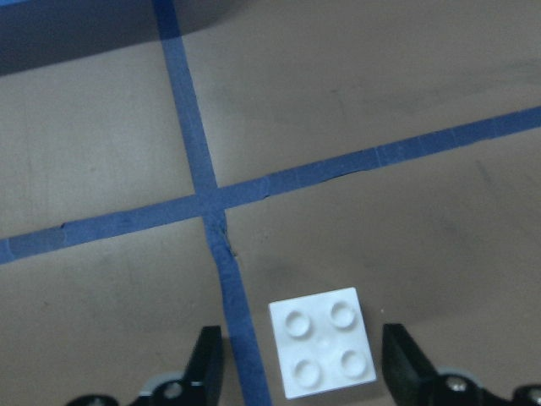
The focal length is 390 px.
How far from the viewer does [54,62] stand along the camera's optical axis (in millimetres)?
185

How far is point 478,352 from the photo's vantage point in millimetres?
154

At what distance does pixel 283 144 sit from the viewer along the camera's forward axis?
0.176 m

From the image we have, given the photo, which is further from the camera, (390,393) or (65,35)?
(65,35)

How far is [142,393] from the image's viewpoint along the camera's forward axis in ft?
0.478

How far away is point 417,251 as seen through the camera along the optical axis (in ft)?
0.538

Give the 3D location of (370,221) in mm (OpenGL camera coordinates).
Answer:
(42, -8, -167)

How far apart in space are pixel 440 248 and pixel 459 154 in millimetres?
44

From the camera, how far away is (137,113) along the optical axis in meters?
0.179

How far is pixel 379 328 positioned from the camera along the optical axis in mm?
156

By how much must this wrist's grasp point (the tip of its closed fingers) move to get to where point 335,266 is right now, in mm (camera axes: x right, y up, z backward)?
(14, 32, -2)

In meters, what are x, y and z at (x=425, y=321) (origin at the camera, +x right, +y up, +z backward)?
(0.061, -0.047, -0.157)

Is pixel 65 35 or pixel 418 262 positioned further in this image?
pixel 65 35

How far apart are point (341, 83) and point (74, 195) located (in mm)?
130

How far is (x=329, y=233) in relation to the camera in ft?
0.543

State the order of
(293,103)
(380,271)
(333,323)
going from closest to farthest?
1. (333,323)
2. (380,271)
3. (293,103)

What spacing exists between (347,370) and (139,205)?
0.105 meters

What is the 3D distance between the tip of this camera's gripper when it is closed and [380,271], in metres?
0.044

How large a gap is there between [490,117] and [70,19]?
0.206 m

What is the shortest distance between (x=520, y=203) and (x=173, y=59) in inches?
6.69

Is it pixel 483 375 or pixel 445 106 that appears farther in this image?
pixel 445 106

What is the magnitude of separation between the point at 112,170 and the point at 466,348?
164 millimetres

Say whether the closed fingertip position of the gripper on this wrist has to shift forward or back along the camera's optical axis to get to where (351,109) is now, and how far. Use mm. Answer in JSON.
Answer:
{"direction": "forward", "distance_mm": 21}

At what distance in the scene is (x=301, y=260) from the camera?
16.2 centimetres

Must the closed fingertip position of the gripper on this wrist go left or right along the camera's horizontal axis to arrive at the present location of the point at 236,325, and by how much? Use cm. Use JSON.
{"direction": "left", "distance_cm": 2.6}

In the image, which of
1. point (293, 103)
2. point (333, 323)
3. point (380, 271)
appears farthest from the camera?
point (293, 103)

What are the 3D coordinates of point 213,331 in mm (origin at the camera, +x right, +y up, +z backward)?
(-22, -49, -149)
